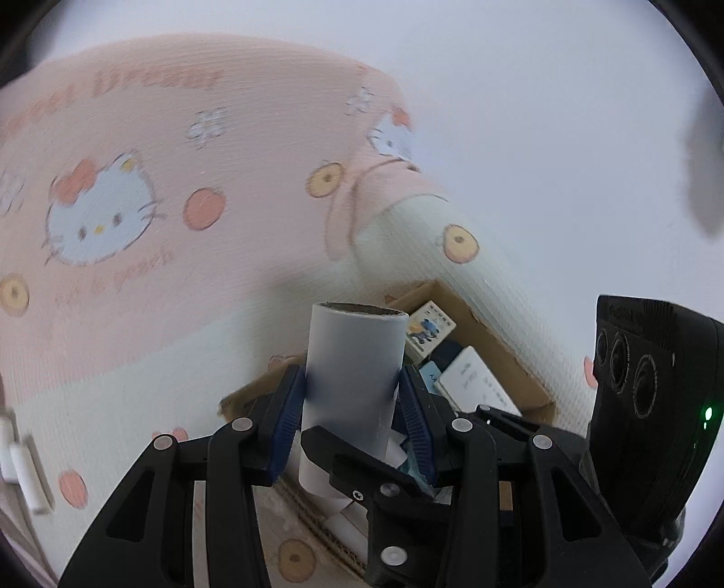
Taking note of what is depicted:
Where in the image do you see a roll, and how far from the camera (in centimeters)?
(355,362), 10.9 centimeters

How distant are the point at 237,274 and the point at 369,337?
39.8cm

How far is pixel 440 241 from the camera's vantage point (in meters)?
0.372

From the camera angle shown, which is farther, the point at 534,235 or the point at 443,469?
the point at 534,235

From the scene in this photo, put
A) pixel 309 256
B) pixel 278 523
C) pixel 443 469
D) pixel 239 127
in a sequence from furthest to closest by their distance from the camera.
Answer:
pixel 309 256 > pixel 239 127 > pixel 278 523 > pixel 443 469

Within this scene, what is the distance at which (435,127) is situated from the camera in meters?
0.442

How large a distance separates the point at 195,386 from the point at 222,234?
0.238 m

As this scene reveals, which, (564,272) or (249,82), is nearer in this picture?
(249,82)

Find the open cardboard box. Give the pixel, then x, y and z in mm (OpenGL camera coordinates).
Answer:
(489, 334), at (169, -45, -328)

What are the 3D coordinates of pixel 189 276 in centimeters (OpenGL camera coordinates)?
(-27.0, 3.7, -38.7)

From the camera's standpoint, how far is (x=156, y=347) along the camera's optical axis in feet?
1.126

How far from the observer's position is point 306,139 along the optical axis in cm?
39.6

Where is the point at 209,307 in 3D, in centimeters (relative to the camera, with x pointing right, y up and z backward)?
(-24.5, -1.3, -41.5)

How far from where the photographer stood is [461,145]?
431mm

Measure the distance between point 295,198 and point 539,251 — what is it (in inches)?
16.79

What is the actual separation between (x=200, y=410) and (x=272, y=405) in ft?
1.050

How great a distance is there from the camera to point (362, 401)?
11.1cm

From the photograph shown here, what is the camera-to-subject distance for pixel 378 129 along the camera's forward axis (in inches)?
16.77

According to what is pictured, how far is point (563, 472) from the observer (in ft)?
0.165
